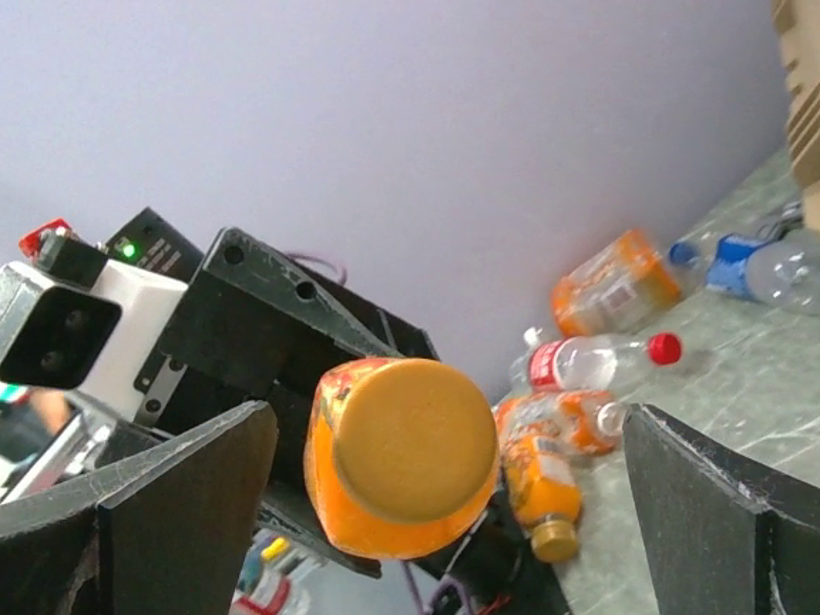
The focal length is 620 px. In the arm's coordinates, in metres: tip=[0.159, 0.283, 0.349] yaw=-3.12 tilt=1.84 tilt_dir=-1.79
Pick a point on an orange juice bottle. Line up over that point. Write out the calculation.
Orange juice bottle: at (544, 491)
Spot straight below the gripper: (450, 416)
Gap right in the image ≈ -0.150 m (measured parallel to the ground, though from here the point appears right of the landing spot)
Gap up in the image ≈ 0.309 m (measured parallel to the ground, though from here the point appears below the landing spot)
Image right, in the arm's axes = (cos(yaw), sin(yaw)) = (cos(-3.12), sin(-3.12)) = (-1.000, -0.022)
Image up, in the arm's axes = (-sin(yaw), cos(yaw)) = (0.022, -1.000)
Move = gap right · image right + gap up · image up = -0.150 · (-1.000, -0.022) + 0.309 · (0.022, -1.000) = (0.157, -0.306) m
Goal = tip + move = (0.159, 0.283) + (0.157, -0.306) = (0.316, -0.023) m
Length of the move = √(0.157² + (-0.306)²) = 0.344 m
Lined up to begin with (within 0.02 m)? 0.344 ≥ 0.02, so no
